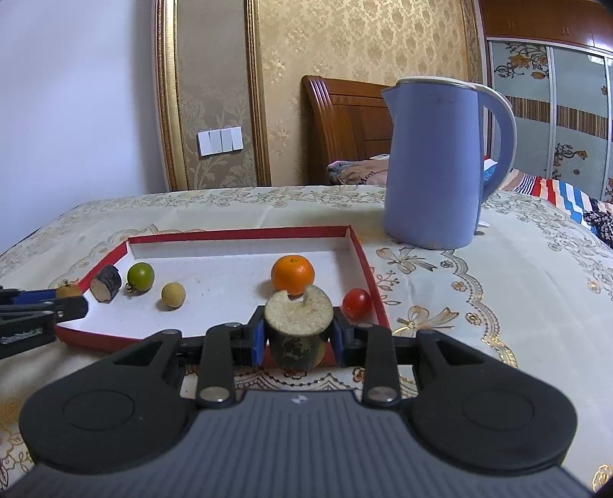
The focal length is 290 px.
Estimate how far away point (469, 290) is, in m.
0.268
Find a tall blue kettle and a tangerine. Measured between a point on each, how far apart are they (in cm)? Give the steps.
Tall blue kettle: pixel (437, 189), depth ~ 33.7 cm
Tangerine: pixel (292, 272), depth ~ 27.1 cm
Gap across the image ~ 21.0 cm
Depth gap = 33.7 - 27.1 = 6.6 cm
Total distance = sqrt(gap across the image**2 + depth gap**2) = sqrt(21.0**2 + 6.6**2) = 22.0 cm
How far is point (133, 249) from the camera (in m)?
0.364
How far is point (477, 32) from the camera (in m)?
1.886
